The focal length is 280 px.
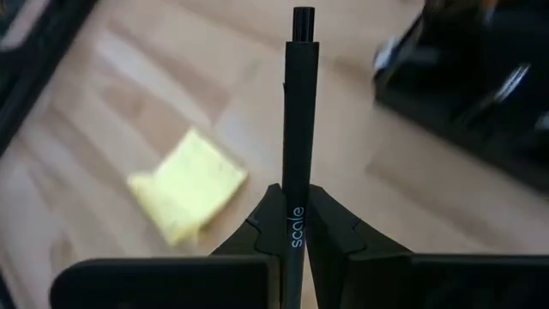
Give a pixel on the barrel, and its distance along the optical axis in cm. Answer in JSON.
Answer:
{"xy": [295, 225], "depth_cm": 10.0}

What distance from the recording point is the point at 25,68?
0.359 m

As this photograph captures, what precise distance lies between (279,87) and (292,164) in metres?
0.149

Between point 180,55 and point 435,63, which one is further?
point 180,55

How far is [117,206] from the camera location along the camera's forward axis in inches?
10.87

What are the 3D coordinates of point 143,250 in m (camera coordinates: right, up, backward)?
(-0.117, -0.089, -0.251)

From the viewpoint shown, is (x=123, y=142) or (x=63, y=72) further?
(x=63, y=72)

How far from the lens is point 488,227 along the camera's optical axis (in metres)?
0.157

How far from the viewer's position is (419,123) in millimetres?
182

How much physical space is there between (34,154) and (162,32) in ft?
0.762

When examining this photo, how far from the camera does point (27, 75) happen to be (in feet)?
1.198

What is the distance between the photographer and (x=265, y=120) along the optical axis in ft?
0.754

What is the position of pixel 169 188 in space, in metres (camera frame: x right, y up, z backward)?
(-0.088, -0.031, -0.236)

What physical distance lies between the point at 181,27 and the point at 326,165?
21.8 centimetres

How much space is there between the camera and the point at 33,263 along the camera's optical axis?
30.8cm

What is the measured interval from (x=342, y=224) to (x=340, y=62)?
0.558 ft

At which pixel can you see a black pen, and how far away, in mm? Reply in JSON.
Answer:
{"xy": [299, 102], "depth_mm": 89}

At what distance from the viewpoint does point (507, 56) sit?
166mm

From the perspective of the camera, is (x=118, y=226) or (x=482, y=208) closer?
(x=482, y=208)
